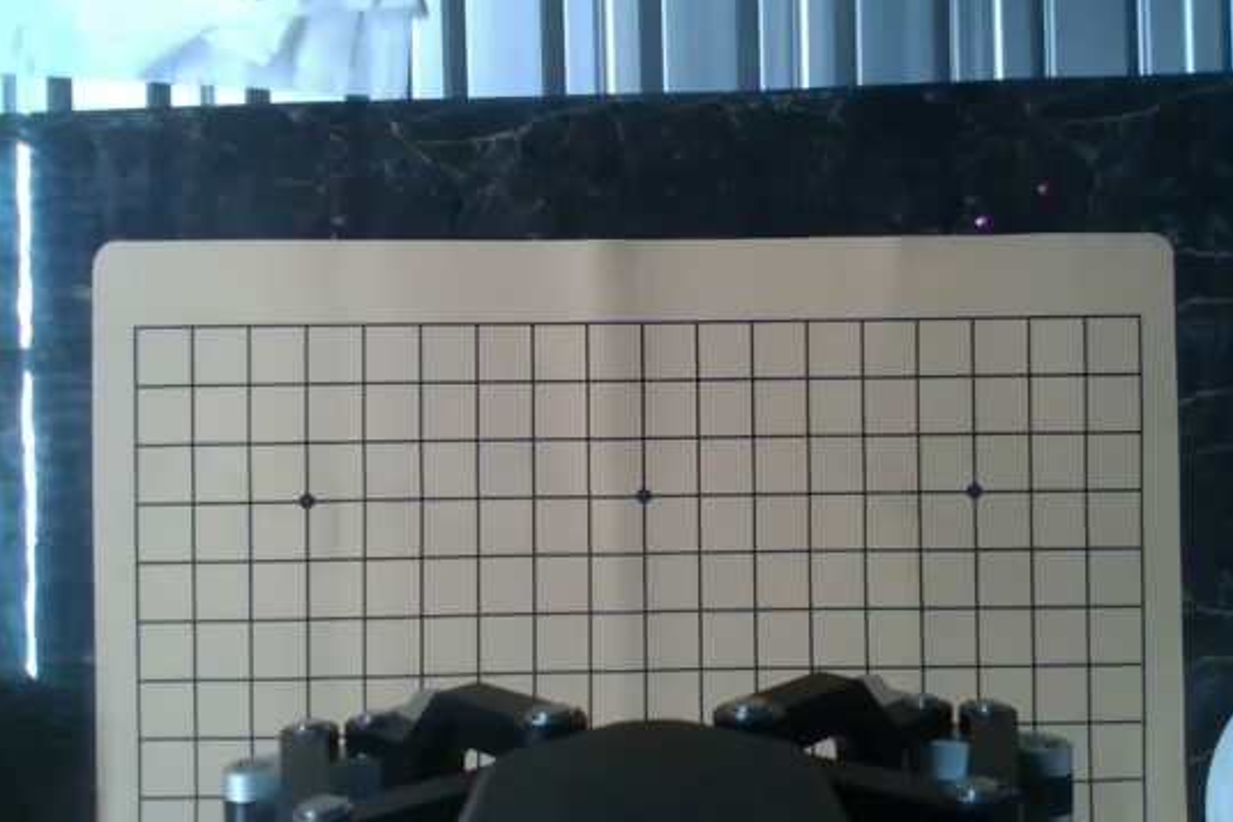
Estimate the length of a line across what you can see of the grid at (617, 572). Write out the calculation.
Real size: about 40.8 cm
Edges: (136, 577), (1141, 567)
Size in pixels = sqrt((1141 - 136)^2 + (577 - 567)^2) = 1005 px
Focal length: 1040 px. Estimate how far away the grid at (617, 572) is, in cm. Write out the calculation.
Distance from the camera = focal length * real size / size in pixels = 1040 * 40.8 / 1005 = 42.2 cm
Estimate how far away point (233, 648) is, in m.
0.421
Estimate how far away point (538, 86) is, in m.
0.427
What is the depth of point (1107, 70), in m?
0.431
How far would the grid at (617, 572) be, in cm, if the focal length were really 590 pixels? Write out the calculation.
Distance from the camera = focal length * real size / size in pixels = 590 * 40.8 / 1005 = 24.0 cm
